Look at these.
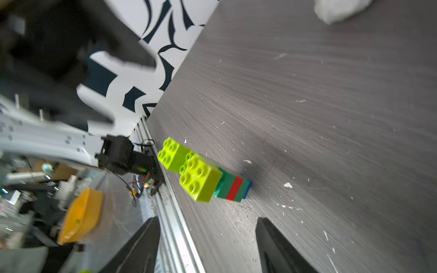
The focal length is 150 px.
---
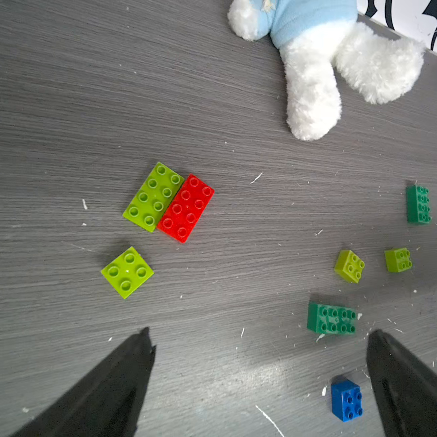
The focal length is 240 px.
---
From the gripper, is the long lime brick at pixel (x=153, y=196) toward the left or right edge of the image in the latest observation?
left
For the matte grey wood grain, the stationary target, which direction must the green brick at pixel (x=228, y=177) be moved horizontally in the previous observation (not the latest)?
right
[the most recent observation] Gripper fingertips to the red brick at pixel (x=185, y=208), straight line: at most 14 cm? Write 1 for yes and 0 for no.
0
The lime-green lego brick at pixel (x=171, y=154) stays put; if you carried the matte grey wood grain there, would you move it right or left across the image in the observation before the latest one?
left
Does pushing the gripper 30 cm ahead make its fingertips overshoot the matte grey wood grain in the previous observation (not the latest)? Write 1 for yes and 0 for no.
1
